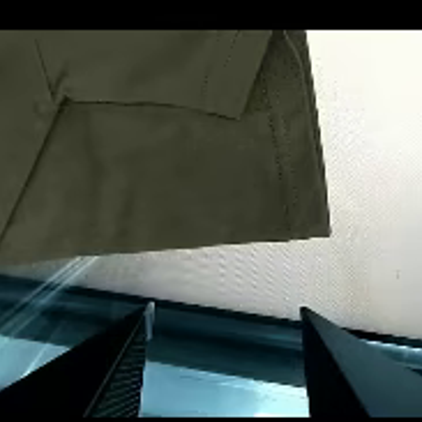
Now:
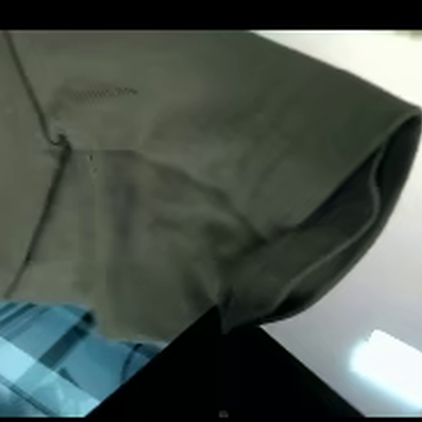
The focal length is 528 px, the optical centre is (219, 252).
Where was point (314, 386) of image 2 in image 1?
on the gripper
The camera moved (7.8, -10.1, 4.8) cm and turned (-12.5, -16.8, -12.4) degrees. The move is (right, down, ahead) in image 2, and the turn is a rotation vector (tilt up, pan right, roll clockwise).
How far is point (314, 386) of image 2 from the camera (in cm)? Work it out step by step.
Match in image 1: it moves with the camera, so can't triangulate
Depth by eye ≈ 13.6 cm
